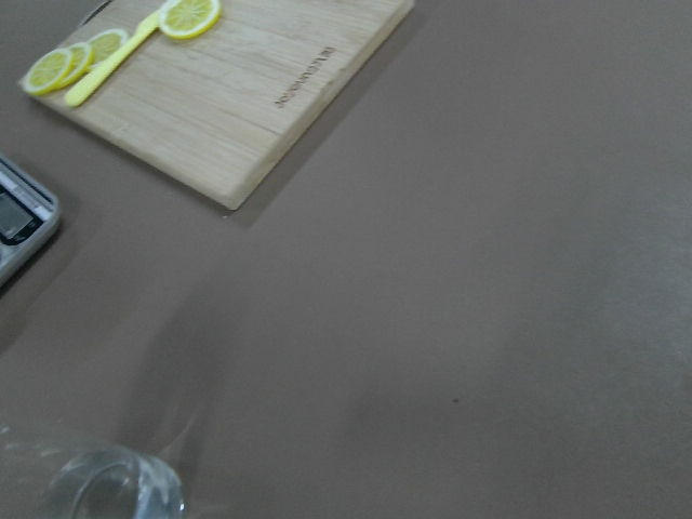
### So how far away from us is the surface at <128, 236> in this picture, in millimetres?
384

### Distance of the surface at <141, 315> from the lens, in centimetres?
34.3

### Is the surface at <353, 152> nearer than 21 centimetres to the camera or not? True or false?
False.

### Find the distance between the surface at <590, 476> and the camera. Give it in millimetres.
232

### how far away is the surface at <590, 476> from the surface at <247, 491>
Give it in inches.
6.8

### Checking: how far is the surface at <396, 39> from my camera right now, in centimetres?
41.7

